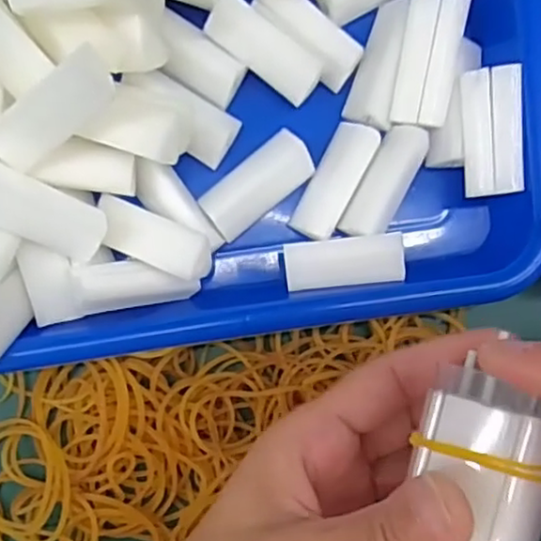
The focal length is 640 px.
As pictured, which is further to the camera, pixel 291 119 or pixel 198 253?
pixel 291 119

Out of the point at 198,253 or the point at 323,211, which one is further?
the point at 323,211

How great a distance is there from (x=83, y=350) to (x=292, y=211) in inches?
3.89

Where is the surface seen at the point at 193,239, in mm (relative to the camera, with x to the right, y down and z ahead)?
(-28, -9, 238)

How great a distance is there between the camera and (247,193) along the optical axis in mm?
259

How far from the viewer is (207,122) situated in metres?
0.255

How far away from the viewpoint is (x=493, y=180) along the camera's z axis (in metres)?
0.254

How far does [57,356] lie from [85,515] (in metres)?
0.065

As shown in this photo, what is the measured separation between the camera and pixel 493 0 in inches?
10.56

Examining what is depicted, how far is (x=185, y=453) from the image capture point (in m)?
0.247

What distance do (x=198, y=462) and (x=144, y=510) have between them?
0.107ft

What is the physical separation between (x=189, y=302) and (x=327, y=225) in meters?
0.063

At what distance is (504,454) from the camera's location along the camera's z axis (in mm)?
158

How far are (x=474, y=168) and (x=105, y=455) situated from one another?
179 mm

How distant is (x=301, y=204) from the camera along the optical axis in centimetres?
26.6

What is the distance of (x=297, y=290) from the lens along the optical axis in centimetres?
25.2

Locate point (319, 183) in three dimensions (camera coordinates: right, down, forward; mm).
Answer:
(19, -32, 266)

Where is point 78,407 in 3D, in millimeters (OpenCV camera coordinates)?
(-78, 56, 253)

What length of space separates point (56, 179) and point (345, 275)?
0.111m

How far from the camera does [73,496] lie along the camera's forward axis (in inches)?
9.62
